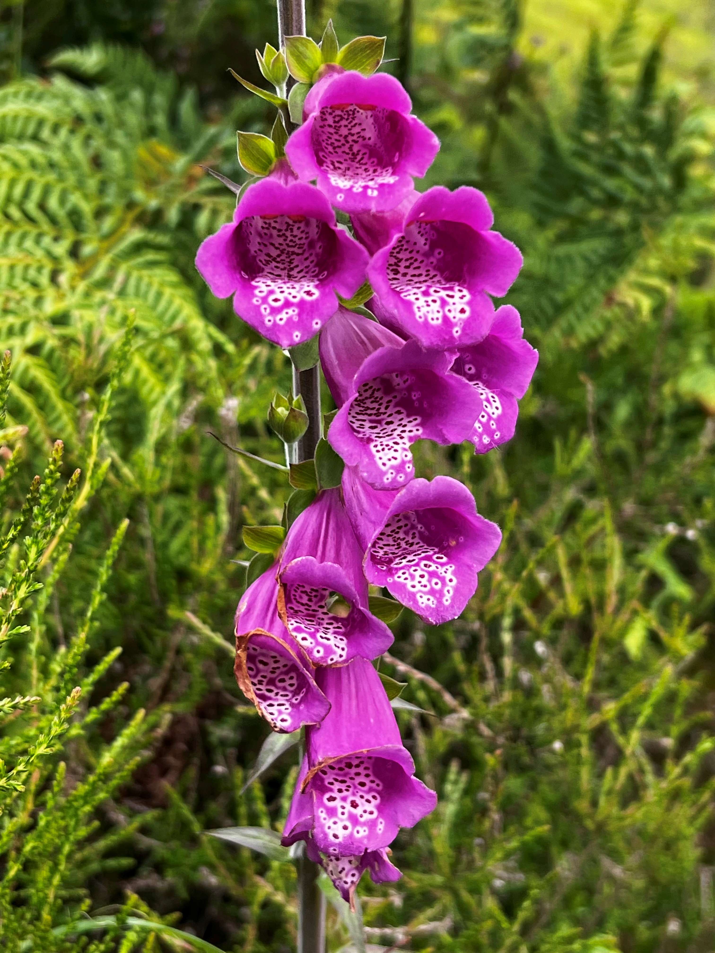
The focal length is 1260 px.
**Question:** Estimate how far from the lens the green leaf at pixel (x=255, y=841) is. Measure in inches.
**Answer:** Relative to the camera, the green leaf at pixel (x=255, y=841) sits at a depth of 12.8 in.

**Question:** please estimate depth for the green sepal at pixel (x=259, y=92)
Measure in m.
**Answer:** From the lens, the green sepal at pixel (x=259, y=92) is about 0.271 m away.

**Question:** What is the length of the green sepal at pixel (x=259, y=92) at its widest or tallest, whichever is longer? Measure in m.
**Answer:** The physical length of the green sepal at pixel (x=259, y=92) comes to roughly 0.014 m.

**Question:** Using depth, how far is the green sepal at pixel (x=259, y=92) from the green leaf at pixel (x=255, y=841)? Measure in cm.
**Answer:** The distance of the green sepal at pixel (x=259, y=92) from the green leaf at pixel (x=255, y=841) is about 18.6 cm.

